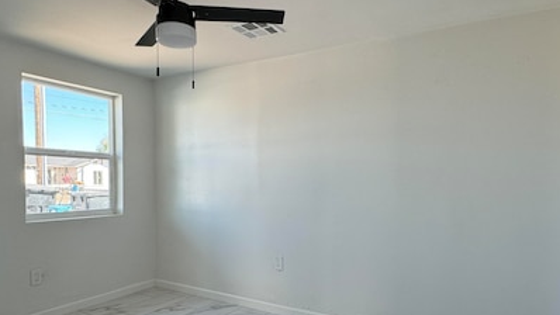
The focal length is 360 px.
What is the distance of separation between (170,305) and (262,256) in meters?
1.06

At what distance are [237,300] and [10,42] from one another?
2942 millimetres

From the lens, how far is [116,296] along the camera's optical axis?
12.1 feet

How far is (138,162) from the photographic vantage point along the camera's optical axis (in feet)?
13.3

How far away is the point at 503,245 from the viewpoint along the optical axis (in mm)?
2378

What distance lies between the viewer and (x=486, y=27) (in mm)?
2548

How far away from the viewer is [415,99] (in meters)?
2.74

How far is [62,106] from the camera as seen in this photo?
3.54 metres

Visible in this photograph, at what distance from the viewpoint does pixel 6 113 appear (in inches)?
119

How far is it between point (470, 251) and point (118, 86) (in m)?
3.62

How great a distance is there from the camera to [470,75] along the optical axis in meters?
2.57

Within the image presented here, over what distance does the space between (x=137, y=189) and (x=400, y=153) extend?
2825 mm

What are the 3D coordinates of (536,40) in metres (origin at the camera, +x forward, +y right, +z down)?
(2.39, 1.66, -0.74)

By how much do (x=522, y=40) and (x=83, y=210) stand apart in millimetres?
3982

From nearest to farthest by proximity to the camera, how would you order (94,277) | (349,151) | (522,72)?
(522,72) → (349,151) → (94,277)

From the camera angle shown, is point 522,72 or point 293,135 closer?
point 522,72

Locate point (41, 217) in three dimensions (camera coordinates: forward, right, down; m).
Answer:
(3.27, -2.15, 0.55)

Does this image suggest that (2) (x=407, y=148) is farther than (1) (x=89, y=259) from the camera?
No

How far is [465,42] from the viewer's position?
2610mm

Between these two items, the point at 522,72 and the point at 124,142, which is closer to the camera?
the point at 522,72

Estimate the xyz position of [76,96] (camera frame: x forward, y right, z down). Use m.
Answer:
(3.67, -1.99, -0.58)

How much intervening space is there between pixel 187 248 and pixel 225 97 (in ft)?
5.46

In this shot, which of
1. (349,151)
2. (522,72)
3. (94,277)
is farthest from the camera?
(94,277)
